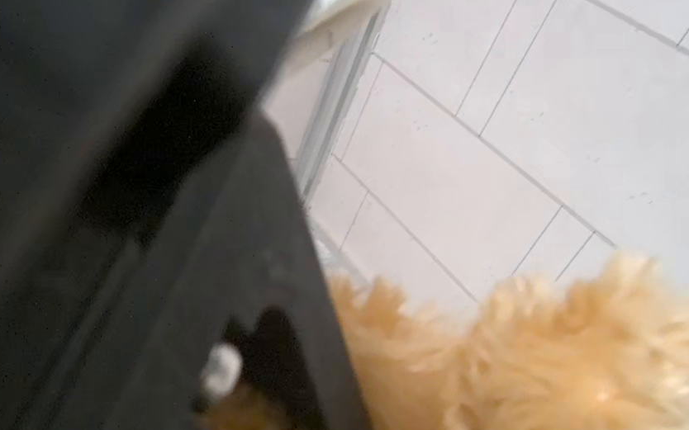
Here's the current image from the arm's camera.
pixel (596,398) distance from viewpoint ... 7.5 centimetres
pixel (628,114) camera distance ... 51.9 centimetres
pixel (506,155) depth from viewpoint ... 59.4 centimetres
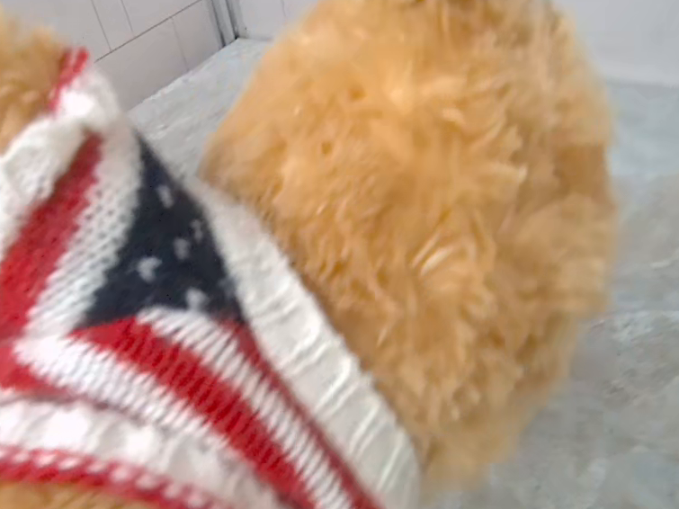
pixel (143,30) distance from viewpoint ... 77.2 centimetres
pixel (166,254) camera distance ... 10.0 centimetres
pixel (281,141) depth from viewpoint ... 12.8 centimetres
